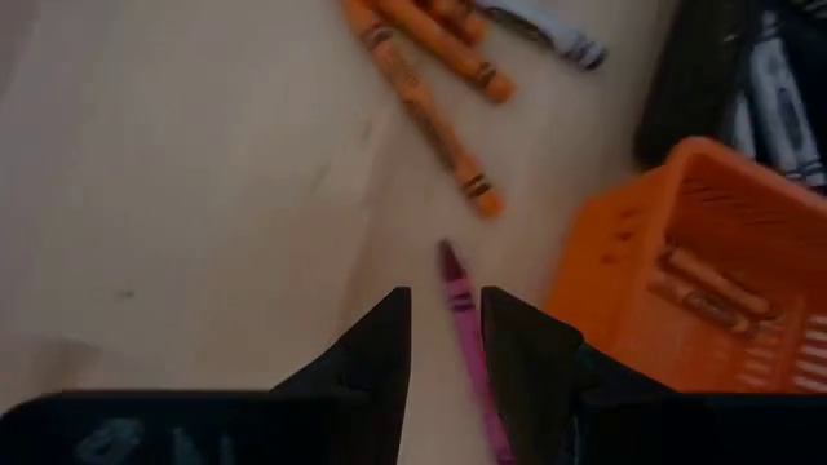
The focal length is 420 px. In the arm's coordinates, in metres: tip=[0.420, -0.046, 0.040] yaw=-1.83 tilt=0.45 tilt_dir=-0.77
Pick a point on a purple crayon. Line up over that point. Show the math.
Purple crayon: at (455, 291)
Spot straight below the gripper: (418, 294)
Error right in the picture ≈ 0.012 m
Error up in the picture ≈ 0.001 m
Picture right, in the arm's axes = (cos(yaw), sin(yaw)) = (cos(-1.83), sin(-1.83)) = (-0.256, -0.967)
Picture up, in the arm's axes = (-sin(yaw), cos(yaw)) = (0.967, -0.256)
Move = error right × picture right + error up × picture up = 0.012 × (-0.256, -0.967) + 0.001 × (0.967, -0.256) = (-0.002, -0.012) m
New position = tip + move = (0.420, -0.046) + (-0.002, -0.012) = (0.418, -0.058) m
Length of the move = √((-0.002)² + (-0.012)²) = 0.012 m
Lined up already (within 0.02 m)? 0.012 < 0.02, so yes
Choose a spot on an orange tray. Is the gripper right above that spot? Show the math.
Orange tray: at (704, 279)
Spot straight below the gripper: (418, 294)
Error right in the picture ≈ 0.120 m
Error up in the picture ≈ 0.003 m
Picture right, in the arm's axes = (cos(yaw), sin(yaw)) = (cos(-1.83), sin(-1.83)) = (-0.256, -0.967)
Picture up, in the arm's axes = (-sin(yaw), cos(yaw)) = (0.967, -0.256)
Move = error right × picture right + error up × picture up = 0.120 × (-0.256, -0.967) + 0.003 × (0.967, -0.256) = (-0.028, -0.117) m
New position = tip + move = (0.420, -0.046) + (-0.028, -0.117) = (0.392, -0.163) m
Length of the move = √((-0.028)² + (-0.117)²) = 0.120 m
Lined up (within 0.02 m)? 0.120 ≥ 0.02, so no
